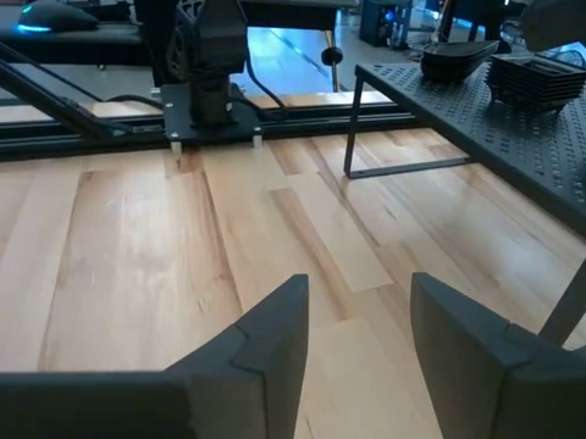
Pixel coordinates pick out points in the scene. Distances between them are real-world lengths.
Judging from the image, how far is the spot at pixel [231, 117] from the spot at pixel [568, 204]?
About 44.5 centimetres.
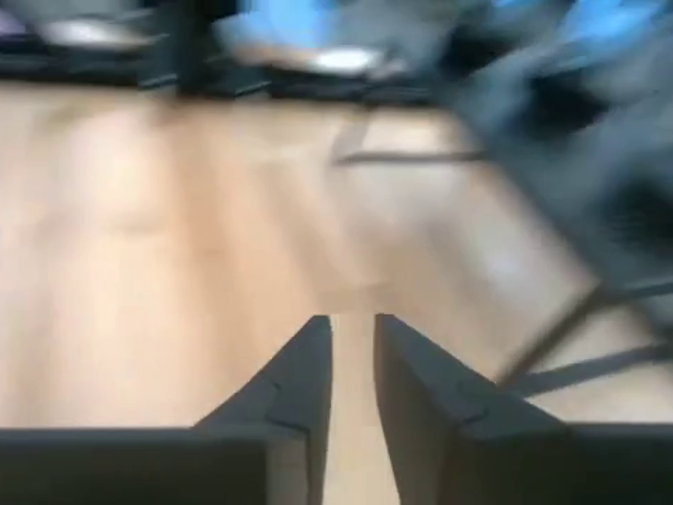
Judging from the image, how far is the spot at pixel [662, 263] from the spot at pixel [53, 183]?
About 45.4 centimetres.
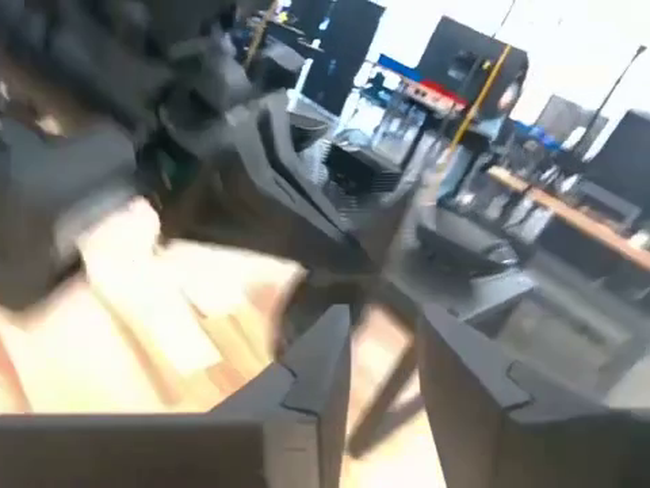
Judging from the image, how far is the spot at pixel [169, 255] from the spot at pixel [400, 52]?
About 346.2 centimetres.
